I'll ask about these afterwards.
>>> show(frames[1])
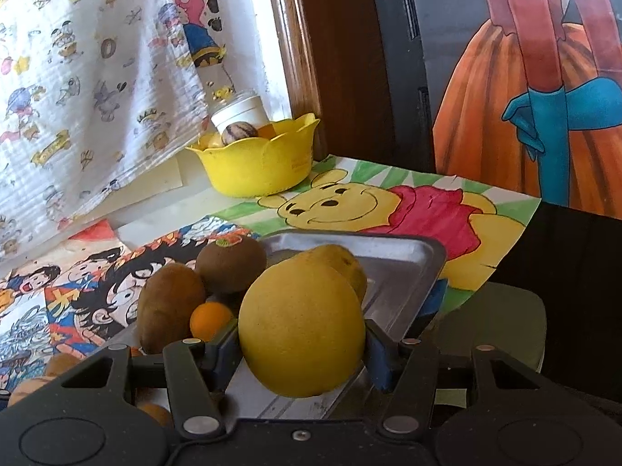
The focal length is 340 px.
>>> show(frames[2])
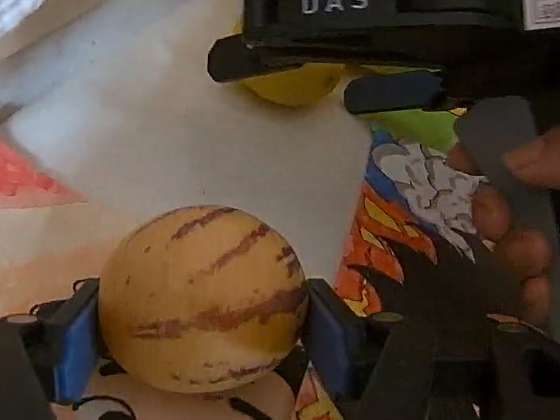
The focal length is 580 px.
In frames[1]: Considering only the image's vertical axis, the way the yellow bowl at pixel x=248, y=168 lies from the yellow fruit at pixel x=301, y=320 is up.
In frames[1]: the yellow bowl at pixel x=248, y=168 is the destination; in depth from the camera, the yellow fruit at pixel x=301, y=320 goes farther
